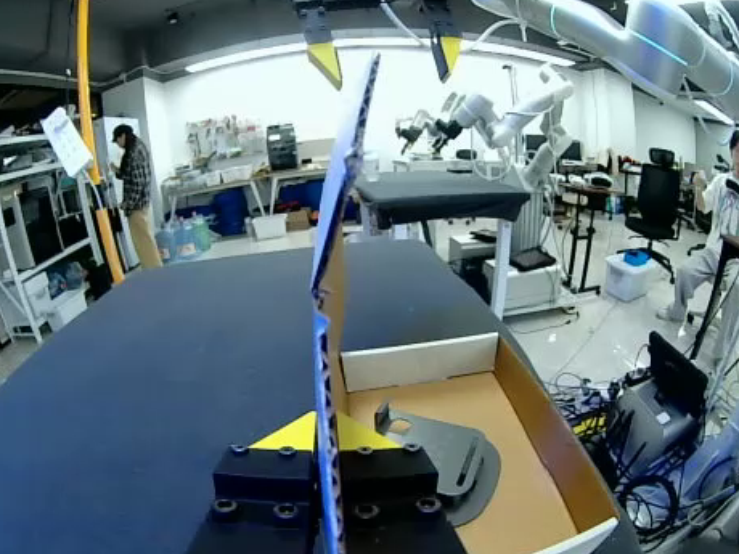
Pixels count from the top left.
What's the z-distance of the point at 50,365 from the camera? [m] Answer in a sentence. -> Judging by eye, the point at 50,365 is 0.30 m from the camera.
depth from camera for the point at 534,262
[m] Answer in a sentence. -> From the lens, the point at 534,262 is about 1.72 m away.
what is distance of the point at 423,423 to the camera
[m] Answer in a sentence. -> The range from the camera to the point at 423,423 is 0.21 m.
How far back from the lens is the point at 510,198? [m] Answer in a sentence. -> The z-distance from the camera to the point at 510,198 is 1.34 m.
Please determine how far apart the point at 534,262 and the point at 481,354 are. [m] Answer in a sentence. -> From the point at 534,262 to the point at 481,354 it is 1.66 m.
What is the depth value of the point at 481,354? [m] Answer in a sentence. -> From where the picture was taken, the point at 481,354 is about 0.28 m away.
